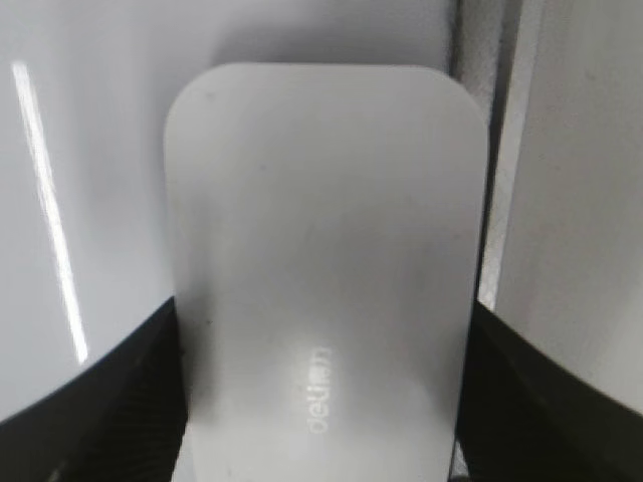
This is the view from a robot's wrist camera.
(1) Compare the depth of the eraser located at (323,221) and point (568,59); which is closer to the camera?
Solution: The eraser located at (323,221).
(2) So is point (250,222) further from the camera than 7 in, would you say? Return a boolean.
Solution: False
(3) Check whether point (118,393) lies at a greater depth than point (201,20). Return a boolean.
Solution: False
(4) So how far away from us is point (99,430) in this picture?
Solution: 2.7 in.
